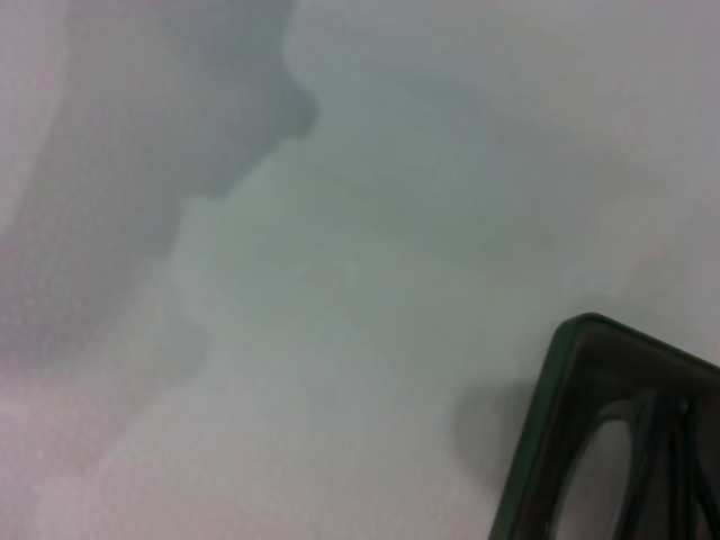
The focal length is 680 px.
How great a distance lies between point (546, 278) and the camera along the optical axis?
0.241 m

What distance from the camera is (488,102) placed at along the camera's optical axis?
25.2cm

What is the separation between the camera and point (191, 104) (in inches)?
9.01

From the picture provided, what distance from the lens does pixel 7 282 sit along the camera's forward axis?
0.207 m

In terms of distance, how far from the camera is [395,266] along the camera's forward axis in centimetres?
23.2

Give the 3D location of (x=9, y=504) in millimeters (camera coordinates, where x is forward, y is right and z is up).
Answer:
(195, -102, -66)

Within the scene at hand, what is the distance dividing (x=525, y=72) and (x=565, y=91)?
0.055ft

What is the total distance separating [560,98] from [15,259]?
198 millimetres

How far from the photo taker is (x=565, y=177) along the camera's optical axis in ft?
0.825

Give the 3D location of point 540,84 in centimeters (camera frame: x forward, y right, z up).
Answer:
(26.0, 6.6, 7.1)

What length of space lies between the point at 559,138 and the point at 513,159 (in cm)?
2.1

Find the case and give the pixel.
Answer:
(539, 432)

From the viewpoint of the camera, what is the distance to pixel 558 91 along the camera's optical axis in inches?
10.28

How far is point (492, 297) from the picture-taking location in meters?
0.236

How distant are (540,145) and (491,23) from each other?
0.172 ft
